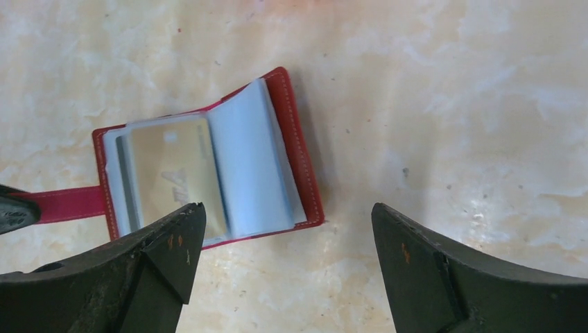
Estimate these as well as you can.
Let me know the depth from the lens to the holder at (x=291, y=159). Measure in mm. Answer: 188 mm
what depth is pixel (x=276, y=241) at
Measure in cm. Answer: 21.1 cm
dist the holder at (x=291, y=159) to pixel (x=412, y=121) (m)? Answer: 0.078 m
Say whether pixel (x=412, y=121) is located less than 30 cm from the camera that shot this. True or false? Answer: true
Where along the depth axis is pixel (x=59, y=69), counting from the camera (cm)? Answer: 28.5 cm
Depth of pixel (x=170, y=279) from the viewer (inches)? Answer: 4.2 in
